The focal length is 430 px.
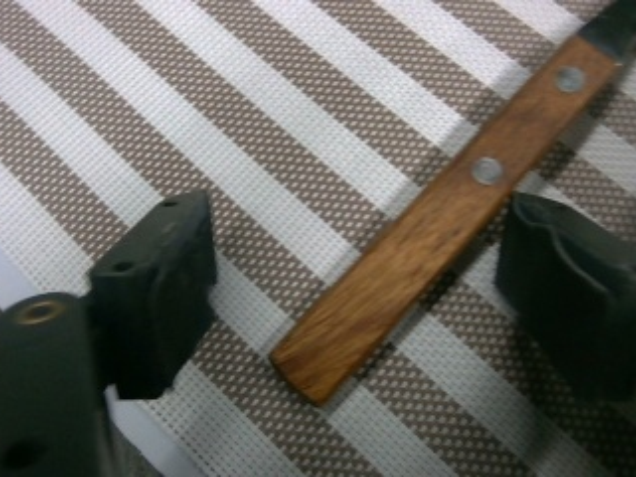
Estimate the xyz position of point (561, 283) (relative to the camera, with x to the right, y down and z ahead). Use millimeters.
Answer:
(42, 8, 74)

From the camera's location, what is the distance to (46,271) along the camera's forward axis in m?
0.105

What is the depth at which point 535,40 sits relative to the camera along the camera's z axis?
11.5cm

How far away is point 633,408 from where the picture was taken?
9.0cm

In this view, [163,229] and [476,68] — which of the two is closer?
[163,229]

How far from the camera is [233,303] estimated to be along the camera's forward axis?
0.101 metres

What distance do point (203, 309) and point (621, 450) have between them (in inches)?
3.61

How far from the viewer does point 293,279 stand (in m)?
0.102

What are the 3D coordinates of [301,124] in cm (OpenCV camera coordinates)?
(-0.4, -3.0, 11.2)

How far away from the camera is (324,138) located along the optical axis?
11.0 cm

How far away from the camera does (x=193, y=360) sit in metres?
0.098

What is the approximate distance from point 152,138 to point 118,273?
0.187 feet

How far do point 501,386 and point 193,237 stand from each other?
72mm

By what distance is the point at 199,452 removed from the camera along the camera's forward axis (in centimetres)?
9.3

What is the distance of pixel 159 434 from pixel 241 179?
61 mm

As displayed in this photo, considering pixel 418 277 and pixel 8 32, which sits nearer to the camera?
pixel 418 277

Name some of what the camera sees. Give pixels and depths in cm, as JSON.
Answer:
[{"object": "striped placemat", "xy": [255, 130], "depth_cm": 11.2}, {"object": "knife handle", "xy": [448, 211], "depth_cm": 9.4}]

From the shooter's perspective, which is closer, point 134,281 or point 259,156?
point 134,281
